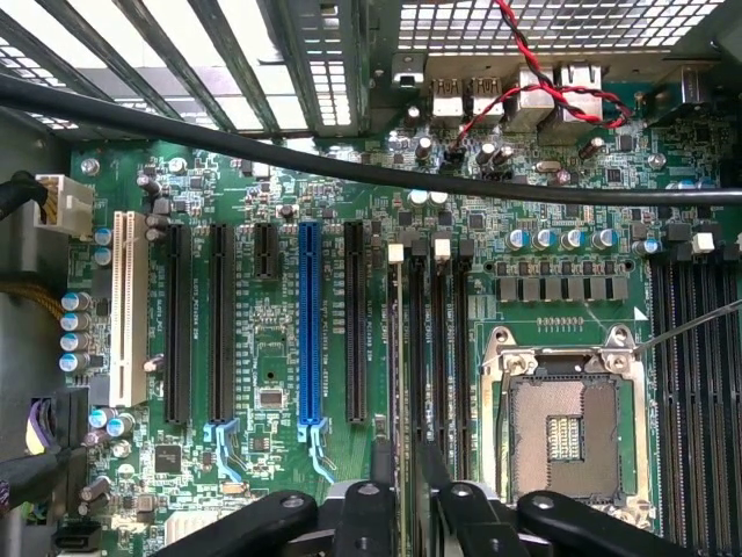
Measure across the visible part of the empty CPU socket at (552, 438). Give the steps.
True size ~ 4.8 cm
Edge pixels: (511, 438), (616, 438)
Apparent size = 616 - 511 = 105 px
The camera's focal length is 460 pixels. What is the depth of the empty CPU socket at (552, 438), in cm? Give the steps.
Distance = focal length * true size / apparent size = 460 * 4.8 / 105 = 21.0 cm
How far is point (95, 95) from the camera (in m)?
0.18
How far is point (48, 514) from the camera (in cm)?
18.4
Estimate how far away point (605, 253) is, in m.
0.21
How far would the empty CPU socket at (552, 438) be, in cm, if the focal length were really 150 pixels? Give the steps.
Distance = focal length * true size / apparent size = 150 * 4.8 / 105 = 6.9 cm
